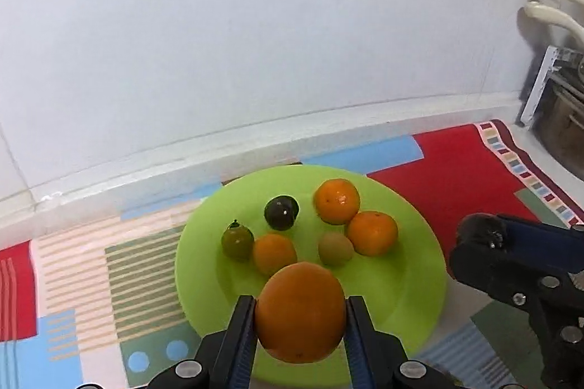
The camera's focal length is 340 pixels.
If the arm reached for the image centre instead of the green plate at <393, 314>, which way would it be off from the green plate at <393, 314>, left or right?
left
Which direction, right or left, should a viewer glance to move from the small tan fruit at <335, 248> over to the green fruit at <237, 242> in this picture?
left
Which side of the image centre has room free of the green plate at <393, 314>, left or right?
left
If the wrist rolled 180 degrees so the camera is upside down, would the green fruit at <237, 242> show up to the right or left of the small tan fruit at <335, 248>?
right
